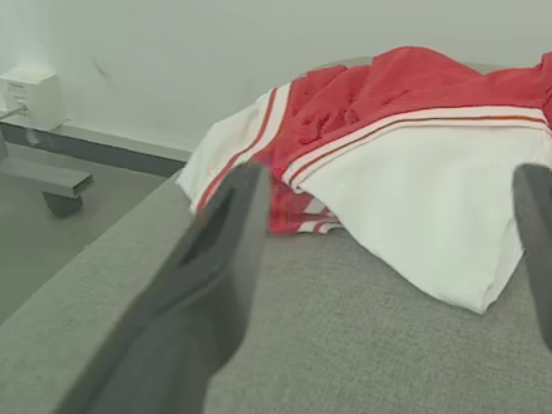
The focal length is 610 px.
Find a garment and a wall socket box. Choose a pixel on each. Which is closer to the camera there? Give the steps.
Garment: pixel (394, 139), depth ≈ 33.2 cm
Wall socket box: pixel (31, 89), depth ≈ 96.8 cm
Compare the depths: 33.2 < 96.8
Answer: garment
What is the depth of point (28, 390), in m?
0.26
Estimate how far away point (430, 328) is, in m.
0.27
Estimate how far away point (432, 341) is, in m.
0.27
